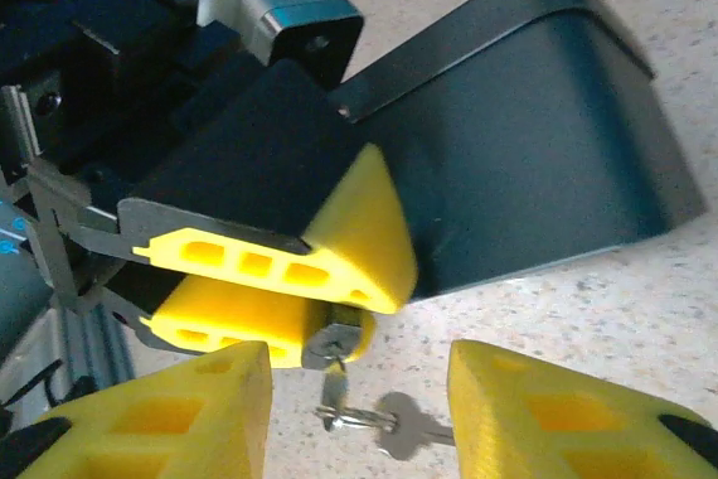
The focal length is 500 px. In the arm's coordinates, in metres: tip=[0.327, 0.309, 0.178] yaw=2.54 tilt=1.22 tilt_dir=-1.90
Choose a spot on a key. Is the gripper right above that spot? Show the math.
Key: at (416, 430)
Going straight down, the gripper lands at: (606, 473)
Error right in the picture ≈ -0.086 m
Error up in the picture ≈ 0.027 m
Picture right, in the arm's axes = (cos(yaw), sin(yaw)) = (cos(2.54), sin(2.54)) = (-0.824, 0.566)
Picture up, in the arm's axes = (-sin(yaw), cos(yaw)) = (-0.566, -0.824)
Move = error right · picture right + error up · picture up = -0.086 · (-0.824, 0.566) + 0.027 · (-0.566, -0.824) = (0.056, -0.071) m
Goal = tip + move = (0.327, 0.309) + (0.056, -0.071) = (0.383, 0.238) m
Length of the move = √(0.056² + (-0.071)²) = 0.090 m
Lined up (within 0.02 m)? 0.090 ≥ 0.02, so no
